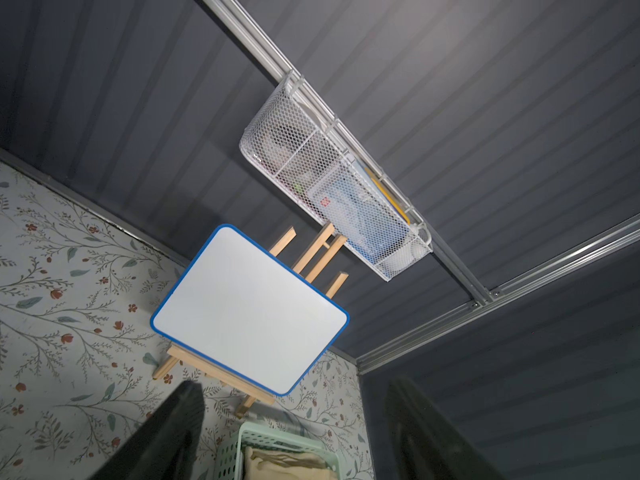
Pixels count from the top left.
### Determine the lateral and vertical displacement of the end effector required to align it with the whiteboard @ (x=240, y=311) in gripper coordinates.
Left: 8.9cm, down: 22.5cm.

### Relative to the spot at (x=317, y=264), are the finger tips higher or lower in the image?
Lower.

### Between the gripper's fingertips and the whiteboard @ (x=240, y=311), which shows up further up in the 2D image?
The whiteboard @ (x=240, y=311).

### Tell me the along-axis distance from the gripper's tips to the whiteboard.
Approximately 30.1cm.

